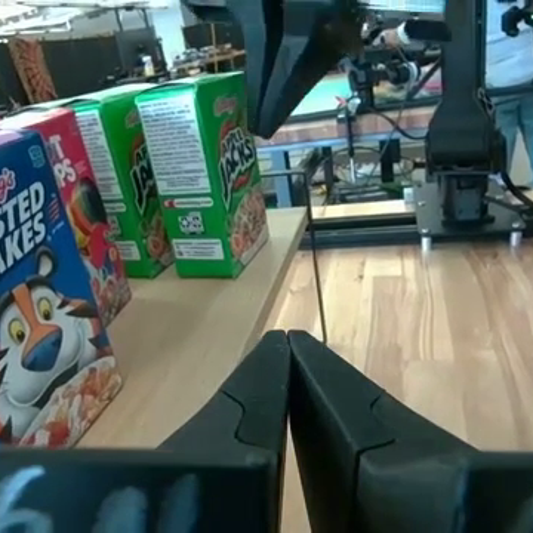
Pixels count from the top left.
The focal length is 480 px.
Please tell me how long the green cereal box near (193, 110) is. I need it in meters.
Approximately 0.120 m.
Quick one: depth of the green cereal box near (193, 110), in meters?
About 0.267 m.
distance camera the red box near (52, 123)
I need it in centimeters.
Looks like 24.6 cm.
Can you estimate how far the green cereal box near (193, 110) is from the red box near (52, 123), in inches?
Roughly 2.9 in.
